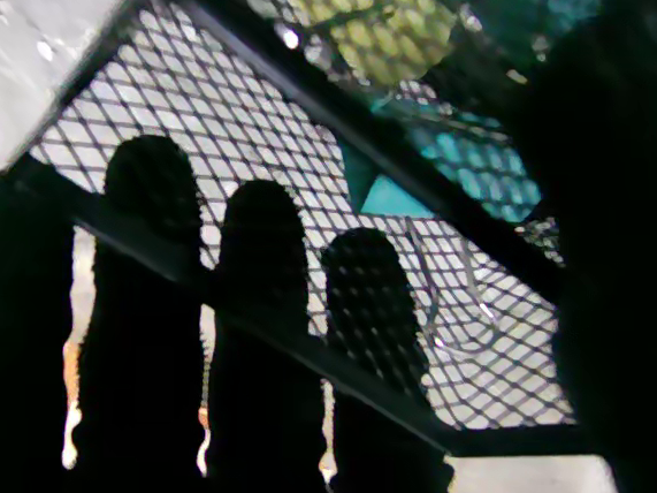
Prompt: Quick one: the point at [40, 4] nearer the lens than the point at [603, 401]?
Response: No

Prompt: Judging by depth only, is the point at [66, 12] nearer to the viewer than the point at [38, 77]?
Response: Yes

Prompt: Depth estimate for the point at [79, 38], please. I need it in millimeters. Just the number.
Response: 193

